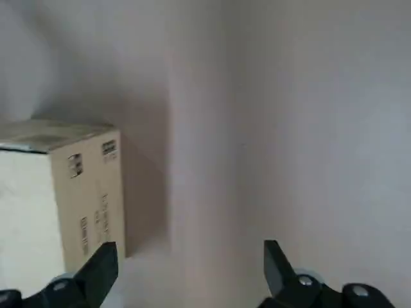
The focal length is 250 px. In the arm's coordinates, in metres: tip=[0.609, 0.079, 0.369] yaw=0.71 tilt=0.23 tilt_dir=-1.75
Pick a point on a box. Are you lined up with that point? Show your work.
Box: at (83, 192)
Spot straight below the gripper: (235, 136)
Error right in the picture: about -0.255 m
Error up in the picture: about -0.083 m
Picture right, in the arm's axes = (cos(yaw), sin(yaw)) = (cos(0.71), sin(0.71)) = (0.758, 0.652)
Picture up, in the arm's axes = (-sin(yaw), cos(yaw)) = (-0.652, 0.758)
Move = error right * picture right + error up * picture up = -0.255 * (0.758, 0.652) + (-0.083) * (-0.652, 0.758) = (-0.139, -0.229) m
Target = tip + move = (0.609, 0.079) + (-0.139, -0.229) = (0.470, -0.150) m
Length of the move = sqrt((-0.139)^2 + (-0.229)^2) = 0.268 m
Lined up (within 0.02 m)? 0.268 >= 0.02, so no
